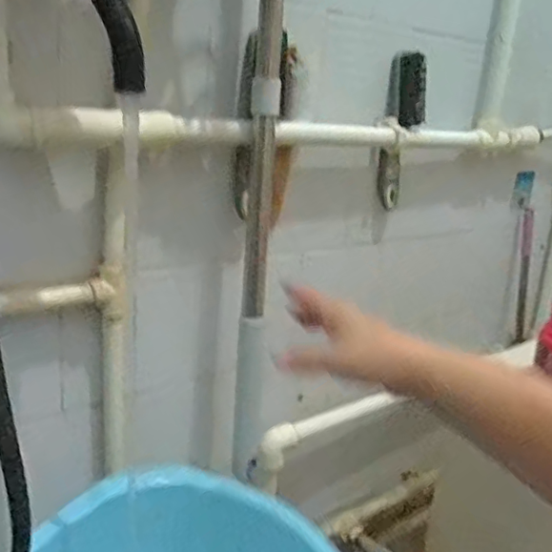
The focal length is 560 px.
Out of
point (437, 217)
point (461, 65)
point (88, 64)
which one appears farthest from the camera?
point (437, 217)

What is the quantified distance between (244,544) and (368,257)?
40.9 cm

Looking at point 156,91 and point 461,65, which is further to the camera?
point 461,65

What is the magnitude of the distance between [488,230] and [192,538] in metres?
0.699

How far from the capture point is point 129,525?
619 mm

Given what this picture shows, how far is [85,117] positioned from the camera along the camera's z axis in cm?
48.4

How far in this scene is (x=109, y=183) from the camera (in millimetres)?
555

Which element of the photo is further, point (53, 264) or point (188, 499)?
point (188, 499)

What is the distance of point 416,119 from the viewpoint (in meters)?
0.729

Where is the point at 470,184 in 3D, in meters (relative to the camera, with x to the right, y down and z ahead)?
(0.339, -0.161, 0.949)

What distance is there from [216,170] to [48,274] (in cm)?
20.4

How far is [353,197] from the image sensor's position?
2.525ft

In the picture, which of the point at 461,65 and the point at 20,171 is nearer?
the point at 20,171

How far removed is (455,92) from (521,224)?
0.995 ft

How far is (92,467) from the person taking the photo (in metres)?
0.648

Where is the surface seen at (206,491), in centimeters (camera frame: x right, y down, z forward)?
(-7.4, 23.1, 63.1)

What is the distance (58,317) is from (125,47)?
11.54 inches

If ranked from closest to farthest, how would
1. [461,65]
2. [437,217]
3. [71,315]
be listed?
[71,315] < [461,65] < [437,217]

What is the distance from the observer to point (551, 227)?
3.562 ft

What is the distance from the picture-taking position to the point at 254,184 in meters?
0.598

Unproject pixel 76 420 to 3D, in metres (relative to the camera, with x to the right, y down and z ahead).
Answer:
(-0.214, 0.154, 0.632)

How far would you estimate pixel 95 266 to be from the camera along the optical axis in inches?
22.66

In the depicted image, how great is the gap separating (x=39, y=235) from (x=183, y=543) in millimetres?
360
